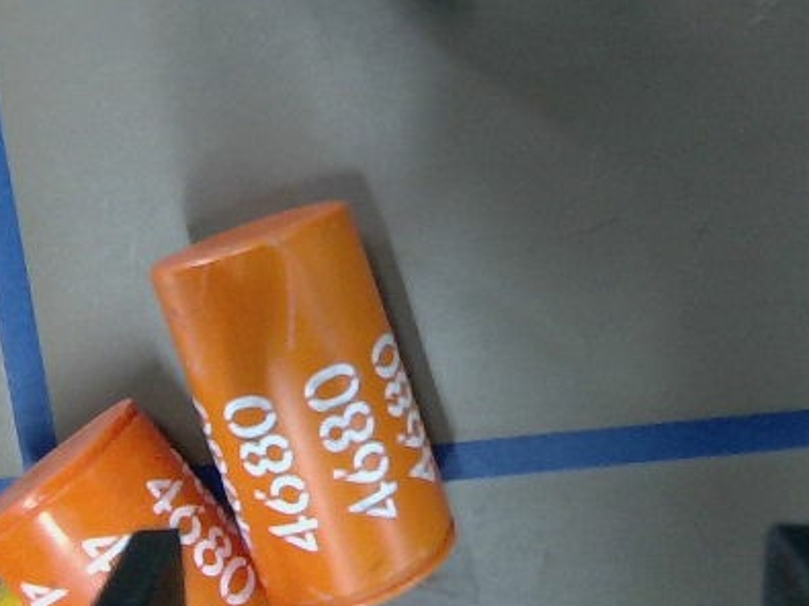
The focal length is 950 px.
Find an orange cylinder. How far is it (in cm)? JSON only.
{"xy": [273, 312], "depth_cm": 18.9}
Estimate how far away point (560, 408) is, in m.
0.234
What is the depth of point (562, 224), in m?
0.227
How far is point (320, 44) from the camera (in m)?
0.224
